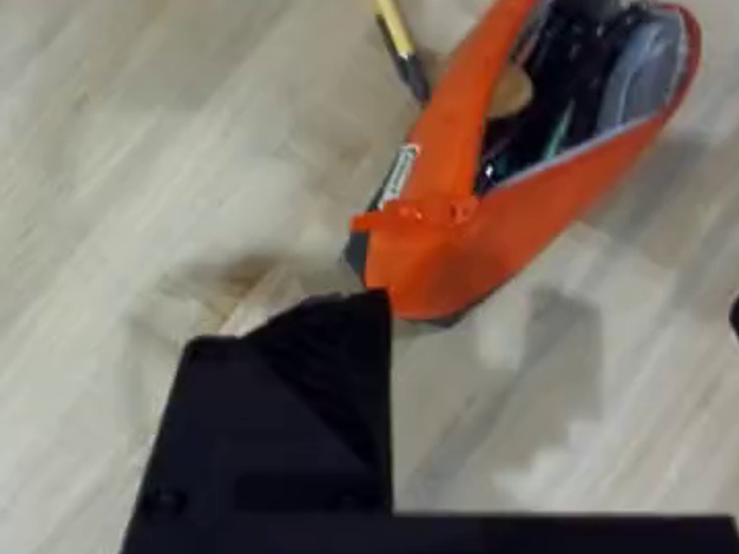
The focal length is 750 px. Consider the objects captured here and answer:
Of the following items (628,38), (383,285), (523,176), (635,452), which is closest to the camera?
(523,176)

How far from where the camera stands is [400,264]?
37.1 cm

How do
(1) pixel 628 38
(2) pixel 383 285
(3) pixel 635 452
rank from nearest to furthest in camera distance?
1. (2) pixel 383 285
2. (1) pixel 628 38
3. (3) pixel 635 452

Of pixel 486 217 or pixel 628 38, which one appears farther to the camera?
pixel 628 38

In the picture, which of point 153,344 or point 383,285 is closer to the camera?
point 383,285

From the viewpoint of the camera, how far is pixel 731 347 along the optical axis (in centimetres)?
44.9

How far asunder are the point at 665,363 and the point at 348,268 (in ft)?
0.650

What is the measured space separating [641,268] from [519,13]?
0.180 m

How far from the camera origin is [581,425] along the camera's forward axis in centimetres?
44.1

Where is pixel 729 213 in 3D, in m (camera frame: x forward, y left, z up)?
(0.455, -0.222, 0.039)

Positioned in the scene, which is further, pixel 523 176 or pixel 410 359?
pixel 410 359

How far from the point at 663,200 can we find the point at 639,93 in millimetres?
84

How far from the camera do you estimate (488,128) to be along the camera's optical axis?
0.408 m

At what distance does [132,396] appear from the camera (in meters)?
0.428

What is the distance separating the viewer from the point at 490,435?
0.438 m

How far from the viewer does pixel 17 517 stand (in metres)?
0.421

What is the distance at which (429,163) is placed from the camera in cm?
37.1

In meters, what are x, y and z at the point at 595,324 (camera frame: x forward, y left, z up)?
(0.446, -0.136, -0.028)

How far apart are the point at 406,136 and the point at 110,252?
181 mm

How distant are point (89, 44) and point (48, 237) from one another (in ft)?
0.380

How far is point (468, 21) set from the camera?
45.4 cm

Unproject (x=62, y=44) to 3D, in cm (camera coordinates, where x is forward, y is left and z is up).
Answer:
(44.0, 17.9, 13.6)

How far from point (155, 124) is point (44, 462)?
199 mm
